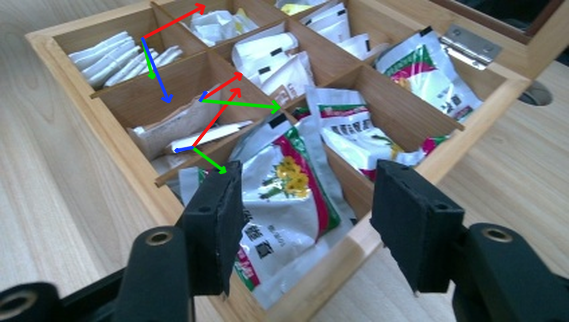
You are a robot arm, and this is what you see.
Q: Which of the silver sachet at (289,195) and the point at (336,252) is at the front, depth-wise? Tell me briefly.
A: Should be the point at (336,252).
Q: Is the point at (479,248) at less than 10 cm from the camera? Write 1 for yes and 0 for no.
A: 1
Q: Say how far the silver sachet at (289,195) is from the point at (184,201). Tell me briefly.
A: ~4.6 cm
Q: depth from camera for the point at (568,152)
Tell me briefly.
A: Estimated at 25.6 cm.
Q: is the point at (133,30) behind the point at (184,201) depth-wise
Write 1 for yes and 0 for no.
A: 1
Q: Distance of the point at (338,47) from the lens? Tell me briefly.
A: 19.2 cm.
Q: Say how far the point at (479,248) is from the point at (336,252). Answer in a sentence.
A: It comes to 6.0 cm.
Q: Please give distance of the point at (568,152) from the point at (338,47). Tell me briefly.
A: About 23.4 cm apart.
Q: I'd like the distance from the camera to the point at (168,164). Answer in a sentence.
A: The depth is 18.6 cm.
